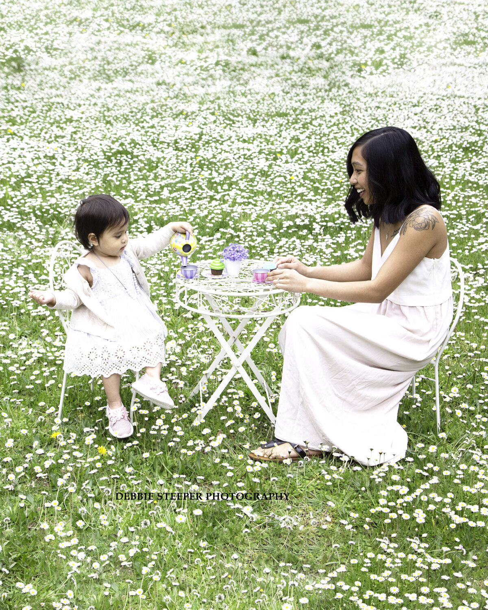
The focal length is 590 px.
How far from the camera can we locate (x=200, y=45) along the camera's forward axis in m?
18.5

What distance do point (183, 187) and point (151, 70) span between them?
904 centimetres

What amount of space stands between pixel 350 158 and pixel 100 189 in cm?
612

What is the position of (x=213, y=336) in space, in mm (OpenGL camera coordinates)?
(-265, -276, -5164)

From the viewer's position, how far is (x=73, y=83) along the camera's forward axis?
49.2 ft

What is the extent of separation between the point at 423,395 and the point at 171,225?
2159mm

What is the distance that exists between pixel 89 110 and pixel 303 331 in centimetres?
1125

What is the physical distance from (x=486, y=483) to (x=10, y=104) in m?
13.0

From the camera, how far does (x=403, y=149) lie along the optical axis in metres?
3.35

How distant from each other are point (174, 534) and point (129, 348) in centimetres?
120

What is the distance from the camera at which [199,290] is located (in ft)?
11.6

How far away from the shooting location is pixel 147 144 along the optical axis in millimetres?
11008

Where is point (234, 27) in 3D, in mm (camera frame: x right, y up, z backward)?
(-313, 9490, -20156)

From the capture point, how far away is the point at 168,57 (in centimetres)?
1753

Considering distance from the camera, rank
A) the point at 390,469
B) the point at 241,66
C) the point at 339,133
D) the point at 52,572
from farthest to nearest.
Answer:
the point at 241,66
the point at 339,133
the point at 390,469
the point at 52,572

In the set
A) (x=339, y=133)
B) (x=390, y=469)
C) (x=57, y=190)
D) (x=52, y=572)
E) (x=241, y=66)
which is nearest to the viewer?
(x=52, y=572)

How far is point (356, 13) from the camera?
69.7 ft

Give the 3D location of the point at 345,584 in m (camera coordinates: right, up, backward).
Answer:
(0.44, -1.22, -2.58)

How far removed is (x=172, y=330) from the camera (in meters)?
5.22

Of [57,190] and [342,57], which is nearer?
[57,190]

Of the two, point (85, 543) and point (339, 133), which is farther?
point (339, 133)

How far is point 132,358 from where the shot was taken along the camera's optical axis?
144 inches

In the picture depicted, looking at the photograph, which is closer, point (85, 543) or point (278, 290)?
point (85, 543)
